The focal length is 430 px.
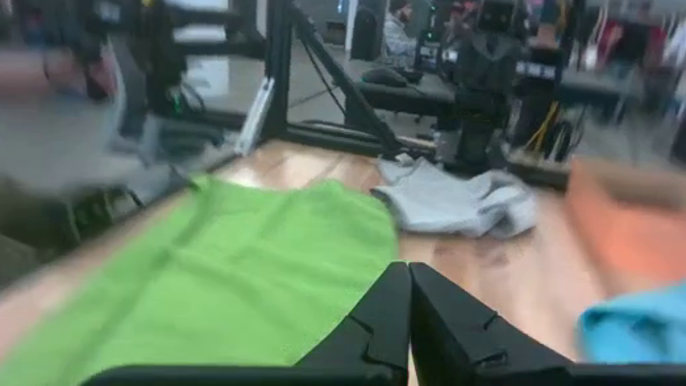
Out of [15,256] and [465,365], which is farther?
[15,256]

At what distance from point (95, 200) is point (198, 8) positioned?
68.0 centimetres

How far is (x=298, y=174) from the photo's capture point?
643mm

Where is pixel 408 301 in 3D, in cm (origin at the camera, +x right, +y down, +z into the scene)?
(1.3, 2.1, 8.0)

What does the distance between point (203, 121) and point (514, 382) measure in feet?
2.80

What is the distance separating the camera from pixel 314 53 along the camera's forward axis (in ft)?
2.44

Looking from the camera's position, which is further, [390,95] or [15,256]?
[390,95]

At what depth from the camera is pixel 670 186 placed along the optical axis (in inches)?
25.49

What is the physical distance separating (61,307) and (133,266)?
0.06 m

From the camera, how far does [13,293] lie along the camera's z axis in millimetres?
347

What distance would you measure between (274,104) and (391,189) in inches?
12.46

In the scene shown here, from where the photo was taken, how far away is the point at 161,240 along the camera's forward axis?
418 millimetres

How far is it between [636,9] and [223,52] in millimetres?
3770

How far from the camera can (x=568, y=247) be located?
507 mm

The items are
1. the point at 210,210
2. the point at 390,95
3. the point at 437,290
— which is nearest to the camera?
the point at 437,290

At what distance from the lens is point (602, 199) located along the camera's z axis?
0.51 meters

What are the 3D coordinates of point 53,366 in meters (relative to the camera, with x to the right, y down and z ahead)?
(-0.186, 0.112, 0.280)

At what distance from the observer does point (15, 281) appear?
1.183 feet

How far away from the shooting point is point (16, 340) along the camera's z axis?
0.30 metres

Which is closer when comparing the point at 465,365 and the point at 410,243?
the point at 465,365

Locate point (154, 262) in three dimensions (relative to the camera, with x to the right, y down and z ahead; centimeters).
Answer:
(-16.8, 6.3, 38.9)

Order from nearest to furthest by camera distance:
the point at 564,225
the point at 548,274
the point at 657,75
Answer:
the point at 548,274 < the point at 564,225 < the point at 657,75

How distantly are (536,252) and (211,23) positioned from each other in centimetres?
83.3
